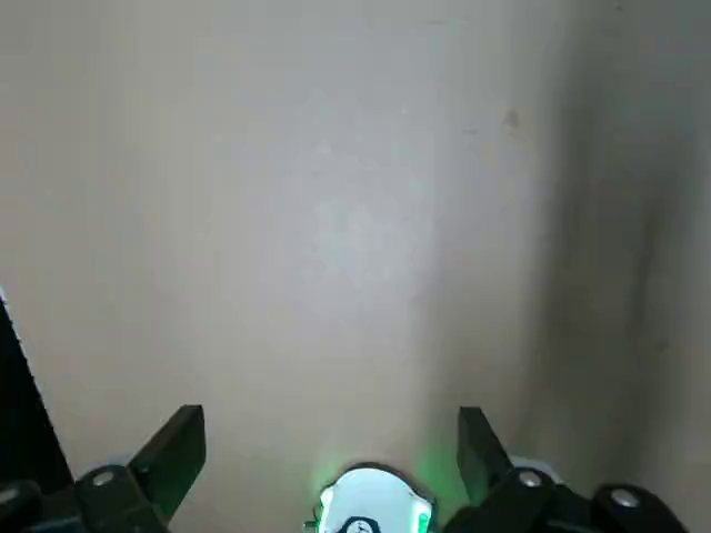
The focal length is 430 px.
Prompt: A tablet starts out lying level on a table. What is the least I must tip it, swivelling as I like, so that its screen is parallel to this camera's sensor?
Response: 24 degrees

